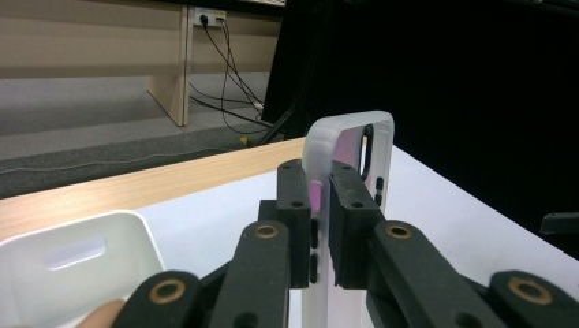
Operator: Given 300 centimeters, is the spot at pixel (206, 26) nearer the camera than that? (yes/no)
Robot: Yes
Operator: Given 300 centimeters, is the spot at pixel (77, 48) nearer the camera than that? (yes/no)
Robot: Yes
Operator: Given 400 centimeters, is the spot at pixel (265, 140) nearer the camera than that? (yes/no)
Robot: Yes
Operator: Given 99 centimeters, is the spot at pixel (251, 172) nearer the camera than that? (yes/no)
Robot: Yes
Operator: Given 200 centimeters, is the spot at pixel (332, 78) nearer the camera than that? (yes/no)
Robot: Yes
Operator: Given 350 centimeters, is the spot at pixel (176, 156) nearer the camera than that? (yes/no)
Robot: Yes
